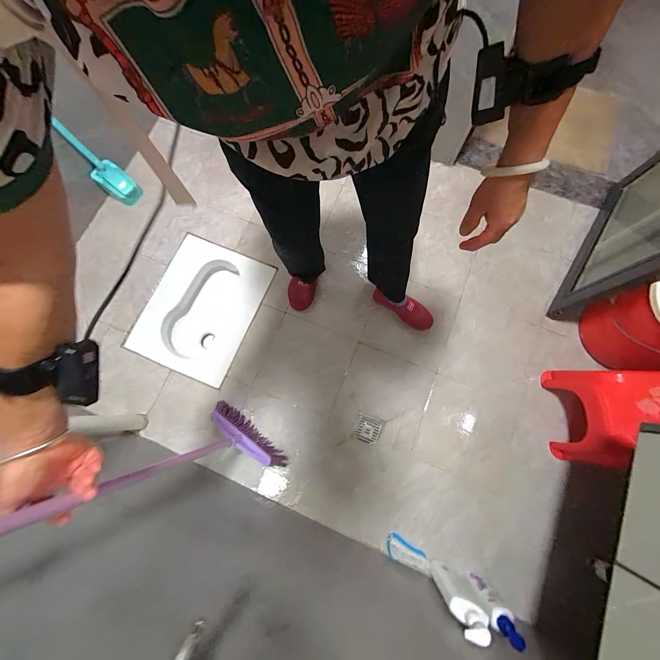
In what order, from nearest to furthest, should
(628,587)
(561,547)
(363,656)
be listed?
(628,587), (363,656), (561,547)

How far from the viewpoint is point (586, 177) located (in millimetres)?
1259

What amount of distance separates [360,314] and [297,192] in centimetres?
60.3

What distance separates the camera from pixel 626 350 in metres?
0.917

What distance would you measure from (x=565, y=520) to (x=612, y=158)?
1.470 m

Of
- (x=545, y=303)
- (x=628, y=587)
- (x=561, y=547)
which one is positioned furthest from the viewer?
(x=545, y=303)

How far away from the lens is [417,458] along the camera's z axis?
3.302ft

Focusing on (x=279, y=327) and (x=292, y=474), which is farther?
(x=279, y=327)

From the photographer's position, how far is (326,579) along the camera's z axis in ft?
2.880

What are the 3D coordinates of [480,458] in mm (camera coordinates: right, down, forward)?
(530, 451, 1011)

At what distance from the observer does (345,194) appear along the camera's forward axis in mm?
1194

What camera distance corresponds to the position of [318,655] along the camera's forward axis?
744 mm

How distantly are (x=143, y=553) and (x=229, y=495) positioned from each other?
0.269m

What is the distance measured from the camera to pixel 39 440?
1.080 feet

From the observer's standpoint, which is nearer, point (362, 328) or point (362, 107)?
point (362, 107)

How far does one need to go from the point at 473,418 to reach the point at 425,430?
0.565ft

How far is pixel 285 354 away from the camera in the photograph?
3.507 ft

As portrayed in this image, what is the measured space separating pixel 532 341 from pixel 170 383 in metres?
1.375

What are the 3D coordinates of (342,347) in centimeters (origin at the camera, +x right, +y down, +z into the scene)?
(4.7, 6.6, 109.1)

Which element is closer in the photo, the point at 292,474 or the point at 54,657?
the point at 54,657

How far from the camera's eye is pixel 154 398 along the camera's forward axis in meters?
1.042

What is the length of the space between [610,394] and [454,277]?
0.607m

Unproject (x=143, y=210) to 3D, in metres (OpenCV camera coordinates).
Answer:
(-0.816, -0.519, 1.255)
